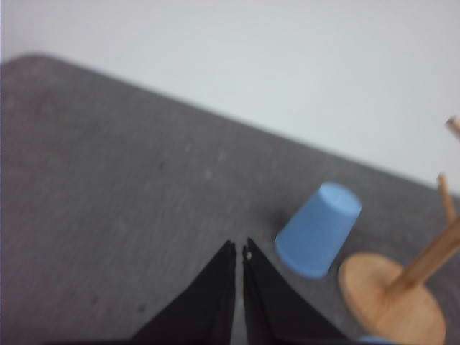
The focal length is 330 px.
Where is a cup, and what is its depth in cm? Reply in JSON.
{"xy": [309, 244], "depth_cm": 42.2}
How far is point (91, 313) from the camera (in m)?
0.306
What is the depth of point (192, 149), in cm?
59.7
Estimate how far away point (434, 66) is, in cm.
69.0
